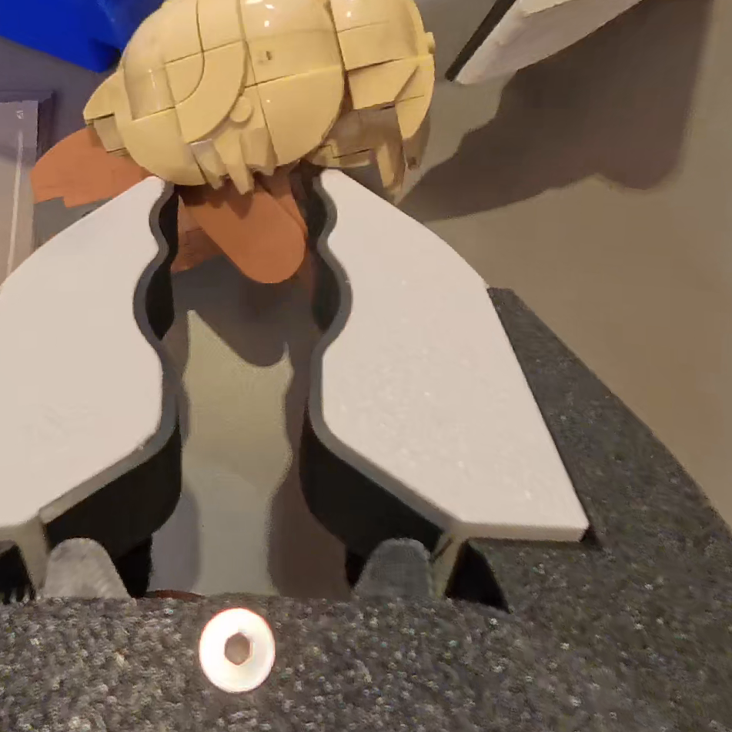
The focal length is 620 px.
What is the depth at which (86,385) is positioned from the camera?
0.246 ft

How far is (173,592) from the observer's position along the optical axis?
0.539 ft

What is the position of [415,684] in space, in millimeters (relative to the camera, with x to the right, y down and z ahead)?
(3, 23, 56)

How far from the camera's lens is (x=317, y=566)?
0.172m

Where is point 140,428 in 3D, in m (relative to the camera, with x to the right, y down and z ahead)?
(-0.027, 0.007, 0.072)

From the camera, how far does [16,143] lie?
0.165 metres

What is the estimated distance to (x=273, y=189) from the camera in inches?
5.10

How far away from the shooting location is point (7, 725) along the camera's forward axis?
0.048 m

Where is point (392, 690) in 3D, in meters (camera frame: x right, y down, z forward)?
(0.001, 0.024, 0.055)

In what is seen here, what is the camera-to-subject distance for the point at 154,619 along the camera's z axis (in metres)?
0.055

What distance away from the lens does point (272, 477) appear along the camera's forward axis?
0.173m

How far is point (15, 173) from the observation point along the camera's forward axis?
0.164 metres
